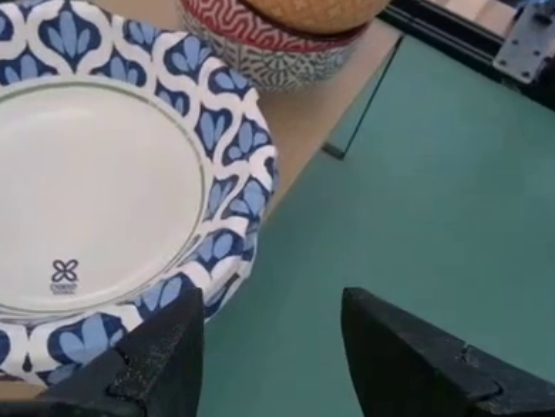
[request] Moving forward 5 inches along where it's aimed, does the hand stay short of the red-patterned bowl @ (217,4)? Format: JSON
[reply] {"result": true}
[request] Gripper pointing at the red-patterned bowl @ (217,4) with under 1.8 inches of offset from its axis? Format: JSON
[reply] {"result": false}
